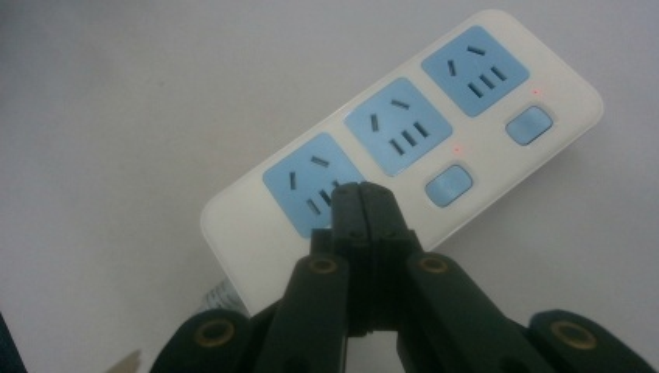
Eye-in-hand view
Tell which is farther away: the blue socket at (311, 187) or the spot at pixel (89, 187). the spot at pixel (89, 187)
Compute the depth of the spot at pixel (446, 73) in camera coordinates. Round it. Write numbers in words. fourteen centimetres
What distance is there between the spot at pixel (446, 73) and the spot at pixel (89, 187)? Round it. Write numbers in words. nineteen centimetres
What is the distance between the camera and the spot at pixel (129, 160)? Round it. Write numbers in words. eighteen centimetres
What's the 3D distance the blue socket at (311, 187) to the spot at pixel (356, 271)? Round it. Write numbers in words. six centimetres
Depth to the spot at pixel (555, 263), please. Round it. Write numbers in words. fifteen centimetres
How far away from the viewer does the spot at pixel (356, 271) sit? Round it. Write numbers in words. eight centimetres
